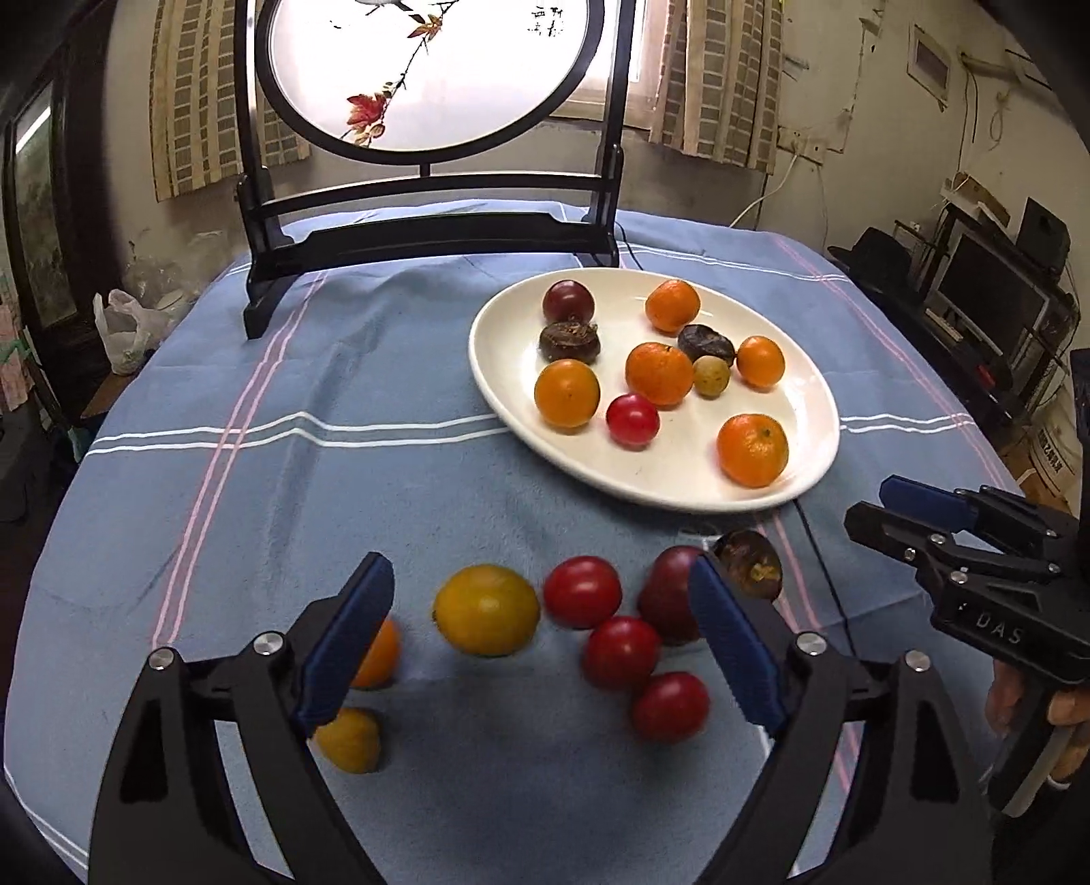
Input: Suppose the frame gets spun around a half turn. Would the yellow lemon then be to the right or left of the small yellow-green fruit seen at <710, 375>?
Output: right
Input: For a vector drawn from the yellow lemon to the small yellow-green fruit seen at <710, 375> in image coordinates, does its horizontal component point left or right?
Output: right
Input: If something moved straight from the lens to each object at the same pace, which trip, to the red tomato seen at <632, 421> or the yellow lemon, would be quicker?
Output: the yellow lemon
